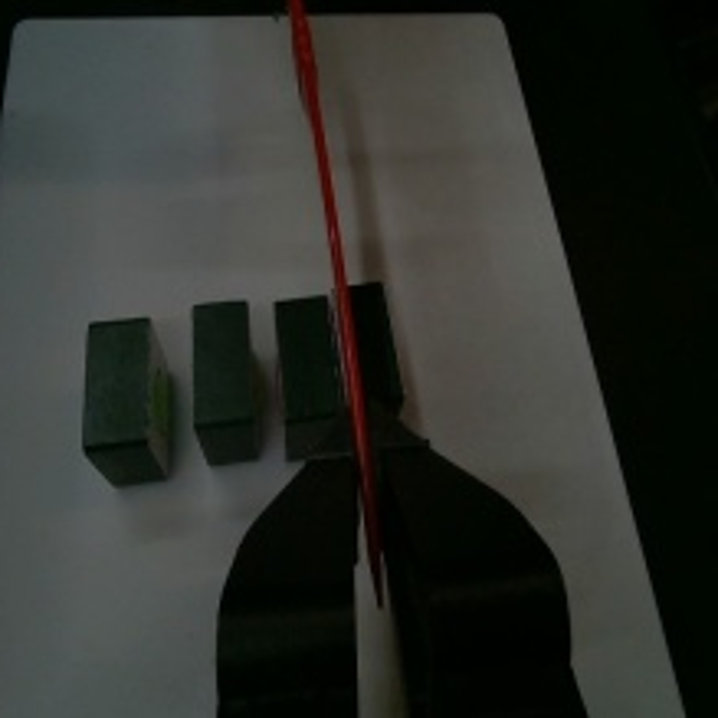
Query: Could you estimate how far the white cutting board at (509, 339) is from the camera (inches)? Roughly is fine. Digits only.
Result: 9
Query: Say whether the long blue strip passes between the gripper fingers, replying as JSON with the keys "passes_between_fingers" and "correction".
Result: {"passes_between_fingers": true, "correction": "The long strip is red, not blue."}
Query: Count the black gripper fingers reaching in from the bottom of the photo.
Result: There are two black gripper fingers.
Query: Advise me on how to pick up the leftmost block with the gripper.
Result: Line the open fingers up with its left and right sides, lower them around it without bumping the neighbouring block, then close gently and lift straight up.
